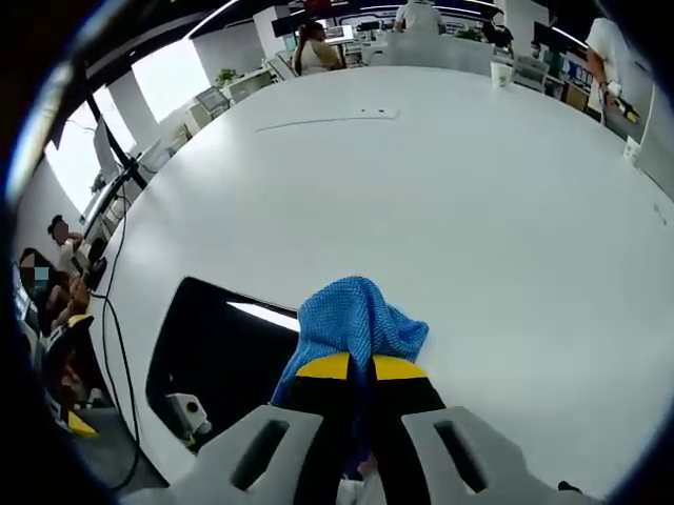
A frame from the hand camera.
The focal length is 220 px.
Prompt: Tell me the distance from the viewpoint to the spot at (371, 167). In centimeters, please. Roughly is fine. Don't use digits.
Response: twenty-four centimetres

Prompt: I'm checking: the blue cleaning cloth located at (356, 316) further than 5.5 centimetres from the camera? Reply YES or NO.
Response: YES

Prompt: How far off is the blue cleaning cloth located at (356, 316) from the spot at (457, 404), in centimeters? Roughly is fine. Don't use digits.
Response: nine centimetres

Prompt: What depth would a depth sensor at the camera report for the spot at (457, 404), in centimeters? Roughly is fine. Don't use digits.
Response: ten centimetres

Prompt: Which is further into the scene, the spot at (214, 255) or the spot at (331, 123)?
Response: the spot at (331, 123)

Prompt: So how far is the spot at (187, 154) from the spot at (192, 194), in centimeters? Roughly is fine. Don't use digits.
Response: thirty-three centimetres

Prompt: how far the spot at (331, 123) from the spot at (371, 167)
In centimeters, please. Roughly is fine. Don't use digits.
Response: seventeen centimetres

